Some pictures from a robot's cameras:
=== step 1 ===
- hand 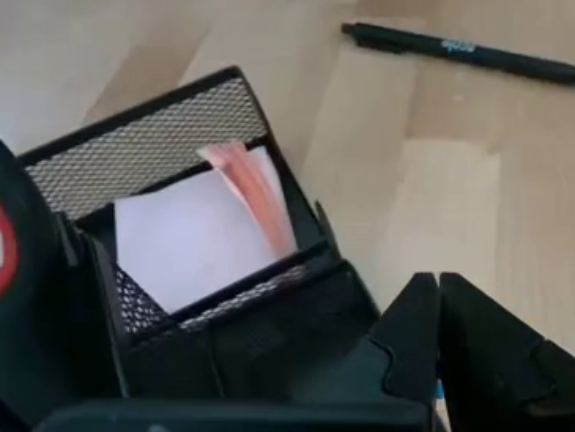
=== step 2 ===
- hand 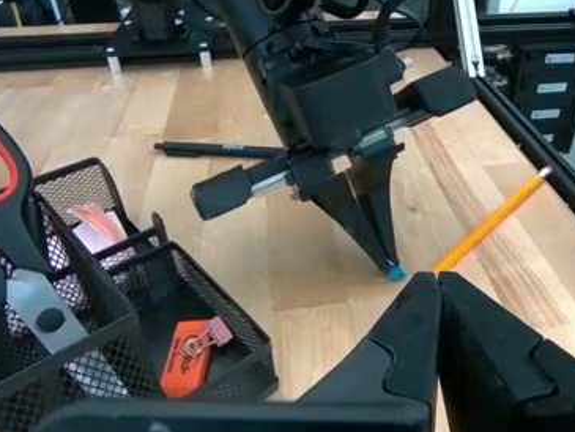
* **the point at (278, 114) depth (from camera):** 12 inches
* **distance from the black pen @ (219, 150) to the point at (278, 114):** 7 inches
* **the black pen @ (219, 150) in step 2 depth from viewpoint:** 19 inches
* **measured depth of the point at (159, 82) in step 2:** 25 inches
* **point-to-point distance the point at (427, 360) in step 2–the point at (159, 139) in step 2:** 19 inches
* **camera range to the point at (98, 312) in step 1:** 5 inches
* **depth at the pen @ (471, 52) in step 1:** 11 inches
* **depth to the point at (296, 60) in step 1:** 12 inches
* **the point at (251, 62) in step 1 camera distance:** 12 inches
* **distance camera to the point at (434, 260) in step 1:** 8 inches
